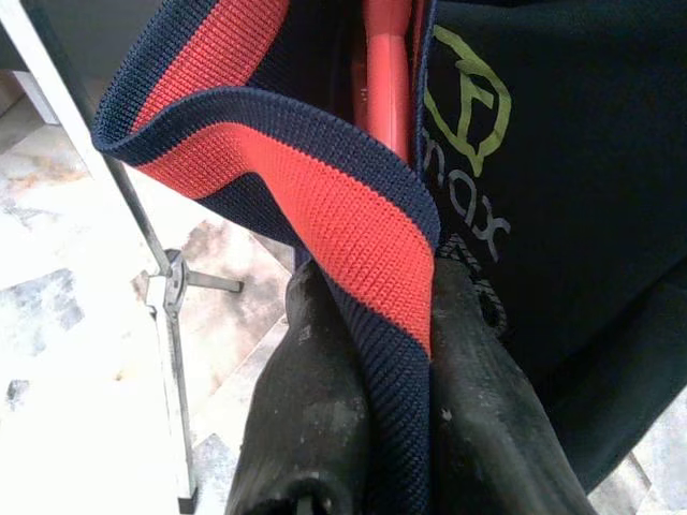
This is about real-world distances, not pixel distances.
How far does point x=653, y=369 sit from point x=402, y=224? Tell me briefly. Straight-line distance, point x=402, y=224 to point x=653, y=369: 189 millimetres.
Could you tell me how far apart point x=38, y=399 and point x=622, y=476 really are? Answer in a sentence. A string stretched from point x=38, y=399 to point x=622, y=476 would measure 983 millimetres.
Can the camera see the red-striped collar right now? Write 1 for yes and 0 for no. 1
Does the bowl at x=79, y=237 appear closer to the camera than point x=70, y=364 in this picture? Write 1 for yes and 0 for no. I can't see the bowl here.
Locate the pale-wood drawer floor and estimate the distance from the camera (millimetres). I don't see the pale-wood drawer floor anywhere in the frame.
